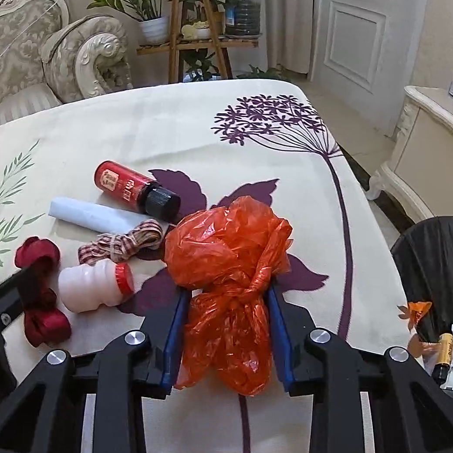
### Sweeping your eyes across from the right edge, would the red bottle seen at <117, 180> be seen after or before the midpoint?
After.

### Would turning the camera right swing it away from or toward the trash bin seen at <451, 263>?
Toward.

